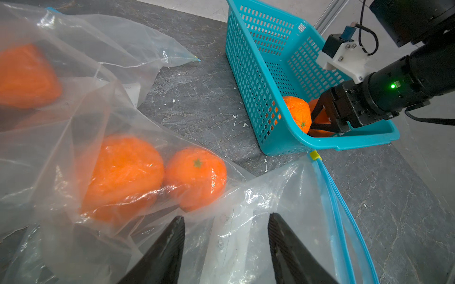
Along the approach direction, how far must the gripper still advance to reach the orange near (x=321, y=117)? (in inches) 7.6
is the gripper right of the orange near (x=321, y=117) No
